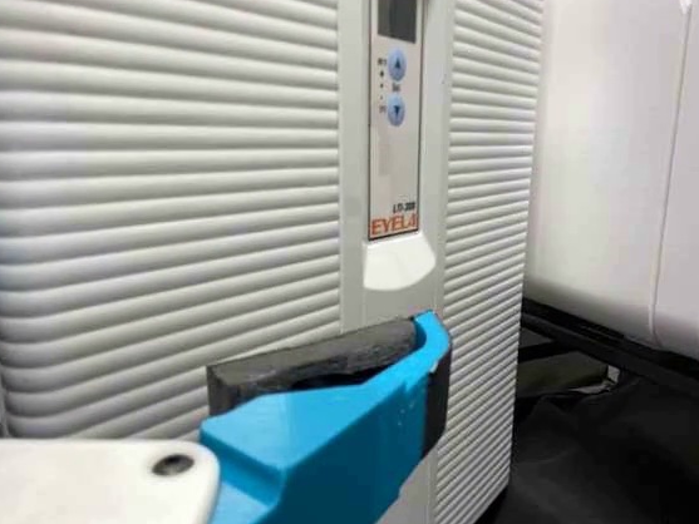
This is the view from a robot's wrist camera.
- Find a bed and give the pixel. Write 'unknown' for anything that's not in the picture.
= unknown
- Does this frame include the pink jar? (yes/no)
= No.
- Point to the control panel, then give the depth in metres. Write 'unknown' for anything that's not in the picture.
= (397, 102), 0.244 metres
